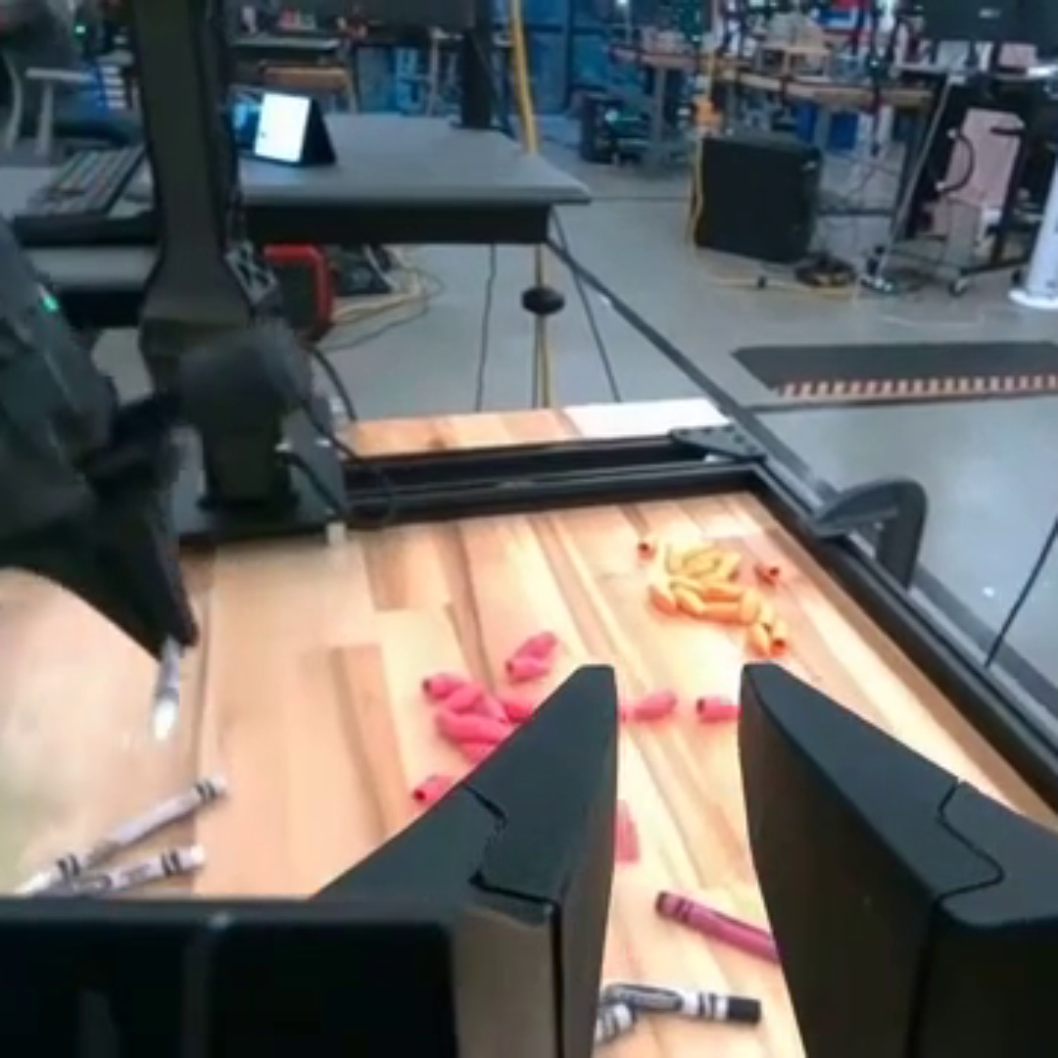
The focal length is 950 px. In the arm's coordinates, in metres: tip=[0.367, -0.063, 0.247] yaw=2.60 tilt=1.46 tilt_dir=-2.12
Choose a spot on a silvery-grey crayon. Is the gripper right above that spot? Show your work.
Silvery-grey crayon: at (645, 997)
Where the gripper would land: below the picture
Offset right in the picture: about 0.023 m
Offset up in the picture: about 0.148 m
Picture right, in the arm's axes = (cos(yaw), sin(yaw)) = (cos(2.60), sin(2.60)) = (-0.857, 0.516)
Picture up, in the arm's axes = (-sin(yaw), cos(yaw)) = (-0.516, -0.857)
Move = offset right * picture right + offset up * picture up = 0.023 * (-0.857, 0.516) + 0.148 * (-0.516, -0.857) = (-0.096, -0.115) m
Goal = tip + move = (0.367, -0.063) + (-0.096, -0.115) = (0.271, -0.178) m
Distance to move = sqrt((-0.096)^2 + (-0.115)^2) = 0.150 m
Lined up (within 0.02 m)? 0.150 >= 0.02, so no
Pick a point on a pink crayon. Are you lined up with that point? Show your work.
Pink crayon: at (677, 909)
Where the gripper would land: below the picture
Offset right in the picture: about 0.038 m
Offset up in the picture: about 0.189 m
Picture right, in the arm's axes = (cos(yaw), sin(yaw)) = (cos(2.60), sin(2.60)) = (-0.857, 0.516)
Picture up, in the arm's axes = (-sin(yaw), cos(yaw)) = (-0.516, -0.857)
Move = offset right * picture right + offset up * picture up = 0.038 * (-0.857, 0.516) + 0.189 * (-0.516, -0.857) = (-0.130, -0.142) m
Goal = tip + move = (0.367, -0.063) + (-0.130, -0.142) = (0.237, -0.205) m
Distance to move = sqrt((-0.130)^2 + (-0.142)^2) = 0.193 m
Lined up (within 0.02 m)? 0.193 >= 0.02, so no
